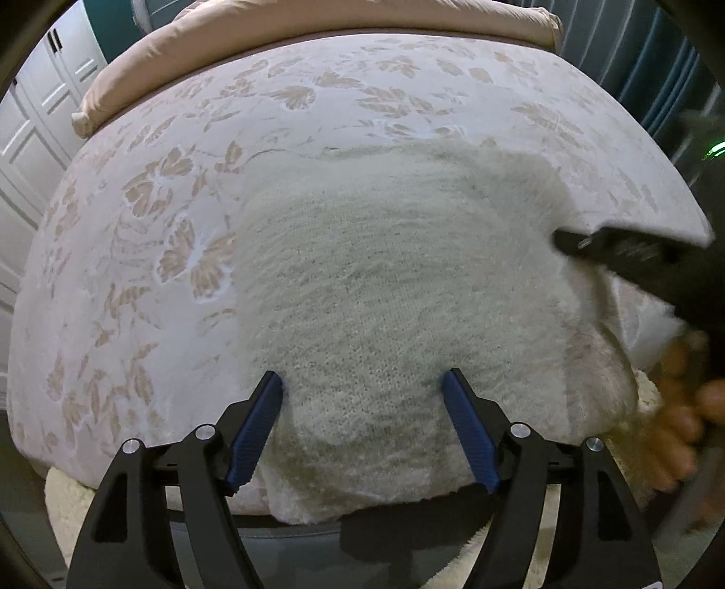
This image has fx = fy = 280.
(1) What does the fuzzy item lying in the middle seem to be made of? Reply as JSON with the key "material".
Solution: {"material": "knitted fabric"}
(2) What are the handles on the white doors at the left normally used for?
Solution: Pulling the doors open
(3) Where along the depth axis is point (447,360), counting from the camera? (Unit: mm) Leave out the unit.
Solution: 120
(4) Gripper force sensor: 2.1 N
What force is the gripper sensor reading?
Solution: 2.1 N
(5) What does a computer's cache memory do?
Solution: It keeps frequently used data close at hand so the processor can get it faster.
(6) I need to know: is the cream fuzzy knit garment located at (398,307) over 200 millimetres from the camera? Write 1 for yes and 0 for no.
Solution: 0
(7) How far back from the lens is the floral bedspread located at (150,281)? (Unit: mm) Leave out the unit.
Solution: 212
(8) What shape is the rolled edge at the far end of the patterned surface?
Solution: It is a long, rounded tube shape that curves across the top of the view.
